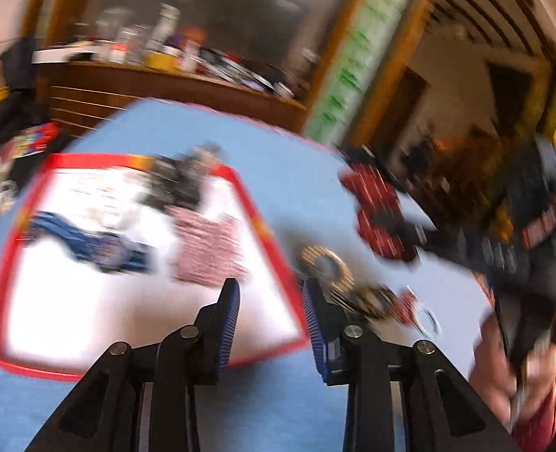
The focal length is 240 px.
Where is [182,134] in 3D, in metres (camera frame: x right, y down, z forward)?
(-0.200, -0.191, 0.453)

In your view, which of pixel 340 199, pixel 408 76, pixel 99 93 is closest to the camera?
pixel 340 199

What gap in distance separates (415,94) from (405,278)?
16.385ft

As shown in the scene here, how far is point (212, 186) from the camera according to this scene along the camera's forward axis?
0.334 m

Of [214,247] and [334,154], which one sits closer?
[214,247]

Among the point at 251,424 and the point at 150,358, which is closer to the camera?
the point at 150,358

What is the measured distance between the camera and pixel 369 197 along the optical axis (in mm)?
174

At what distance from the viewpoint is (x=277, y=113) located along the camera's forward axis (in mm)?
815

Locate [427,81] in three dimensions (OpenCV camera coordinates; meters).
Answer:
(2.853, -2.705, 3.352)

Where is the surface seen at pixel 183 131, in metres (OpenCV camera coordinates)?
(-0.203, -0.203, 0.465)

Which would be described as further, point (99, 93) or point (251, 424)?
point (99, 93)

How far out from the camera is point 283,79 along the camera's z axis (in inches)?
31.09

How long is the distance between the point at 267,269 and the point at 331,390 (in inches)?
5.60

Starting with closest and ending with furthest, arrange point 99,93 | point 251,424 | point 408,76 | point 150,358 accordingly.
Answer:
1. point 150,358
2. point 251,424
3. point 99,93
4. point 408,76

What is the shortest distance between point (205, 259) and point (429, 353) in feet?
0.585

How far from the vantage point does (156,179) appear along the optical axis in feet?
0.793

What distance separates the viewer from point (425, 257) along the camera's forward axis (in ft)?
1.456

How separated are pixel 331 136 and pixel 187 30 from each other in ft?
2.616

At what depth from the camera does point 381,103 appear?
821 mm

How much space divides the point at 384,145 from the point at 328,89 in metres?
4.163

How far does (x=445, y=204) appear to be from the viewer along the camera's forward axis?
252.3 centimetres

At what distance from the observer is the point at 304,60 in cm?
81.5

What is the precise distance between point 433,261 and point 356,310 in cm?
30.3
